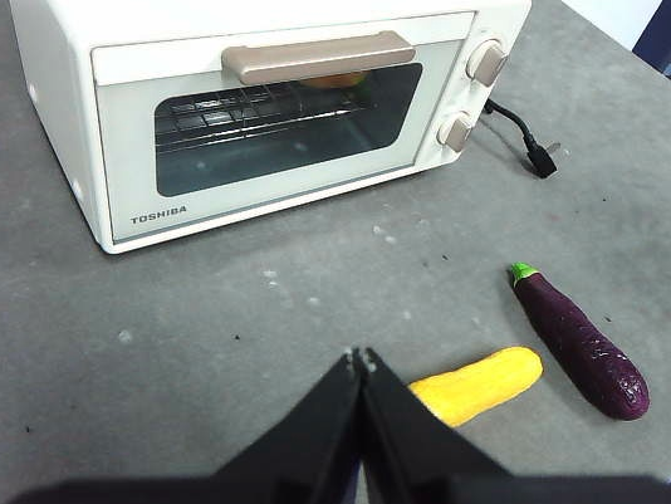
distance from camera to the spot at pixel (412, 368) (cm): 45
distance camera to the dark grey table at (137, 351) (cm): 42
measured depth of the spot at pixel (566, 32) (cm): 95
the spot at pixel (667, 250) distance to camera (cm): 62
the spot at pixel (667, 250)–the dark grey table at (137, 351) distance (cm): 55
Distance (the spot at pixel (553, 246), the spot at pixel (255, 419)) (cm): 36
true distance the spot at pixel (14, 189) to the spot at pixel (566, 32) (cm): 86
